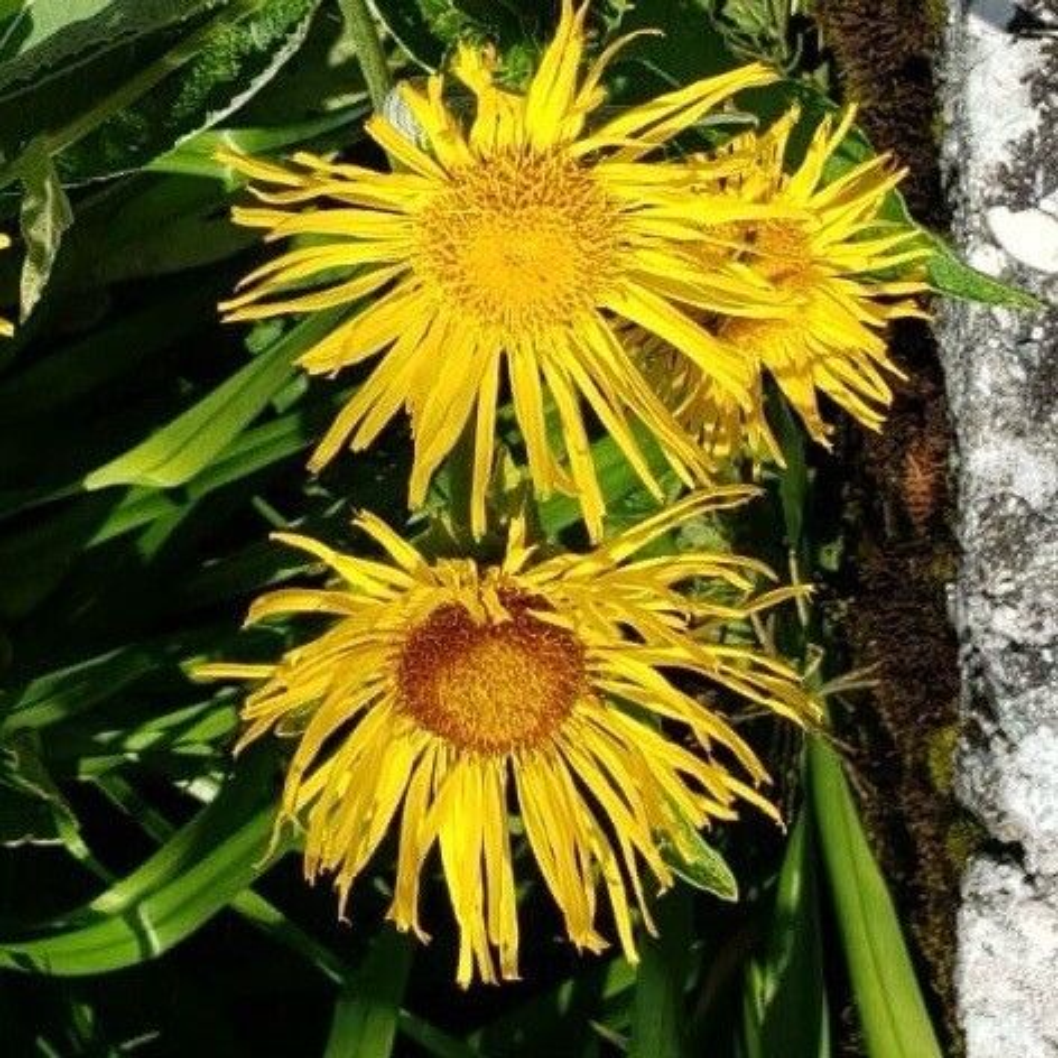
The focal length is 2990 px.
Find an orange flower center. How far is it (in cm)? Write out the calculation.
Pixel: (518, 240)
Edges: (418, 256), (617, 225)
Apparent span = √((617 - 418)² + (256 - 225)²) = 201 px
Physical span ≈ 3.3 cm
Depth = focal length · physical span / apparent span = 2990 · 3.3 / 201 = 49.1 cm
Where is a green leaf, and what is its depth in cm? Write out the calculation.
Pixel: (214, 415)
Edges: (90, 489), (344, 310)
Apparent span = √((344 - 90)² + (489 - 310)²) = 311 px
Physical span ≈ 5.6 cm
Depth = focal length · physical span / apparent span = 2990 · 5.6 / 311 = 53.8 cm
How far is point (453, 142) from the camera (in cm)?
47.9
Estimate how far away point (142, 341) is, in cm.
61.1
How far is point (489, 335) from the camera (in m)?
0.499
